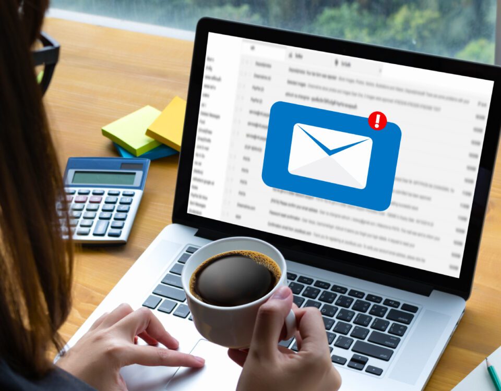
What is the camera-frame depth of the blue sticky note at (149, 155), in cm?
193.2
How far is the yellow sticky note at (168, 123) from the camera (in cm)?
193.6
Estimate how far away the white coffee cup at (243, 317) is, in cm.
153.5
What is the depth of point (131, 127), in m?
1.951
